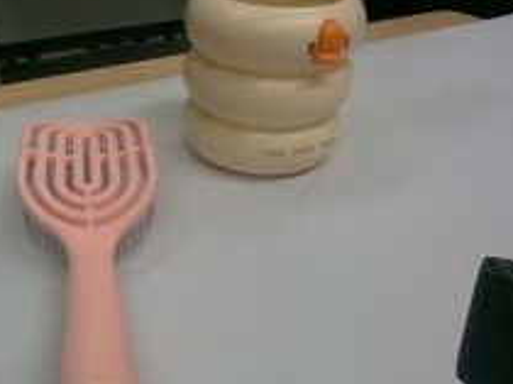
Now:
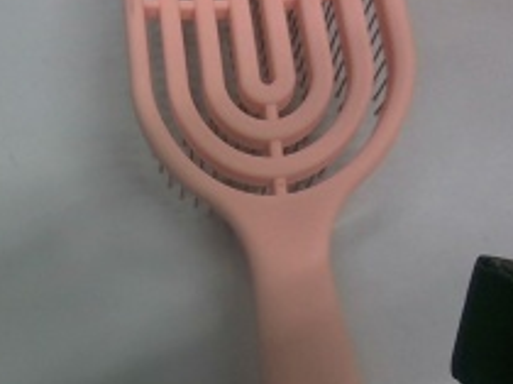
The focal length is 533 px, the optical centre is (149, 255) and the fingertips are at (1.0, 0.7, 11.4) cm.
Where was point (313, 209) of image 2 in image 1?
[105, 233]
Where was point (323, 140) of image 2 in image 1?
[113, 205]
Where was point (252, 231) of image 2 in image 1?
[72, 242]
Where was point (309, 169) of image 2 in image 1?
[104, 217]
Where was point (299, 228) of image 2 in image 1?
[96, 240]
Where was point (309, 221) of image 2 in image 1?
[102, 237]
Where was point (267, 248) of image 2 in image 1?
[79, 248]
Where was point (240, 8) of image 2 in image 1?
[78, 157]
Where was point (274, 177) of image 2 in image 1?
[86, 219]
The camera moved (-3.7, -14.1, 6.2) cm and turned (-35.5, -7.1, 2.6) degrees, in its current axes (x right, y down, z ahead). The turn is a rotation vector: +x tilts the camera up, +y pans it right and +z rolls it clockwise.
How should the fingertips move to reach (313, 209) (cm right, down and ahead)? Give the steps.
In image 1: (105, 233)
Lens distortion: small
Without the rotation = (105, 233) rotated by (35.5, 7.1, -2.6) degrees = (160, -158)
Parallax in y = -158 - 209 = -367 px
Pixels from centre = -158 - 255 = -413 px
Depth = (focal length × move down - pixels from centre × move ahead) / parallax = (533 × (-14.1) - (-413) × 6.2) / (-367) = (-7515.3 - (-2560.6)) / (-367) = -4954.7 / (-367) = 13.5 cm
Right of the camera = (x - centre x) × depth / focal length = (313 - 149) × 13.5 / 533 = 4.2 cm
Down from the camera = (y - centre y) × depth / focal length = (209 - 255) × 13.5 / 533 = -1.2 cm
From the fingertips = (right, down, depth) - fingertips = (4.2, -1.2, 13.5) - (1.0, 0.7, 11.4) = (3.2, -1.9, 2.1) cm
If I closed now, would that point be between the fingertips? no
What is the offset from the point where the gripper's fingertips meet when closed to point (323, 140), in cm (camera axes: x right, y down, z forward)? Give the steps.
In image 1: (113, 205)
Lens distortion: small
Without the rotation = (113, 205) rotated by (35.5, 7.1, -2.6) degrees = (168, -205)
Parallax in y = -205 - 140 = -345 px
Pixels from centre = -205 - 255 = -460 px
Depth = (focal length × move down - pixels from centre × move ahead) / parallax = (533 × (-14.1) - (-460) × 6.2) / (-345) = (-7515.3 - (-2852)) / (-345) = -4663.3 / (-345) = 13.5 cm
Right of the camera = (x - centre x) × depth / focal length = (323 - 149) × 13.5 / 533 = 4.4 cm
Down from the camera = (y - centre y) × depth / focal length = (140 - 255) × 13.5 / 533 = -2.9 cm
From the fingertips = (right, down, depth) - fingertips = (4.4, -2.9, 13.5) - (1.0, 0.7, 11.4) = (3.4, -3.6, 2.1) cm
If I closed now, would that point be between the fingertips? no
